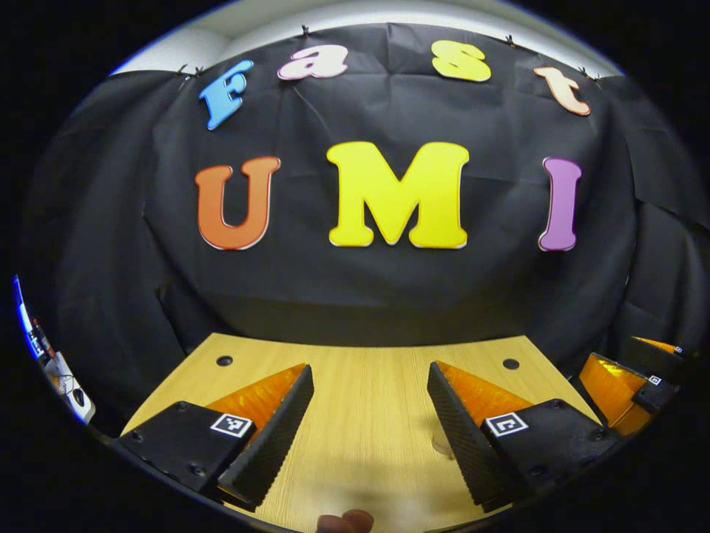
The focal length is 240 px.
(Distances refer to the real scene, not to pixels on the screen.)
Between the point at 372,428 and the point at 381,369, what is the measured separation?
0.497 ft

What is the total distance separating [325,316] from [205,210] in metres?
0.345

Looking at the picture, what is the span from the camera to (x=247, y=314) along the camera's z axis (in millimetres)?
470

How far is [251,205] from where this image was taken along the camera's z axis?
15.57 inches

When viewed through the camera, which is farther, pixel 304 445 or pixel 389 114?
pixel 389 114

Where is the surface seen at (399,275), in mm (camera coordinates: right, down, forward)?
(80, 19, 416)

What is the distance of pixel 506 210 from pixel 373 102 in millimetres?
329

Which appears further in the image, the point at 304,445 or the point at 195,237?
the point at 195,237

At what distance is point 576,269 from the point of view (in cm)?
37.0

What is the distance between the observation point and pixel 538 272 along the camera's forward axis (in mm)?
387

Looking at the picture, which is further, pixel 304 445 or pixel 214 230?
pixel 214 230

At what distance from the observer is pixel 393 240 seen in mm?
400

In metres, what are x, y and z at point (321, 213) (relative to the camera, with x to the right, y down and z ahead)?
(-0.059, -0.103, 0.395)

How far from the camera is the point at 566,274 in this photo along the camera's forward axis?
14.92 inches

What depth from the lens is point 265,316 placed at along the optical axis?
470 millimetres

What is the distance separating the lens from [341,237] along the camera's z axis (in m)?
0.407

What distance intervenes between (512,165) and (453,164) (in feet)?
0.384

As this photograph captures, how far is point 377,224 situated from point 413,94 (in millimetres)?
288

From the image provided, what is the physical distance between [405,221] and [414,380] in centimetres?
34.3

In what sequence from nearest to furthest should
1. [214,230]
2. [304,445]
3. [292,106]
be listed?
[304,445] → [292,106] → [214,230]

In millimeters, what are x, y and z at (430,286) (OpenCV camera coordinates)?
(139, 41, 417)

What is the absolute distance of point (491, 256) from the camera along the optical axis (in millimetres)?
386

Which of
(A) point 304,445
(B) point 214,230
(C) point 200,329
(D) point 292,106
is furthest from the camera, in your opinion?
(C) point 200,329
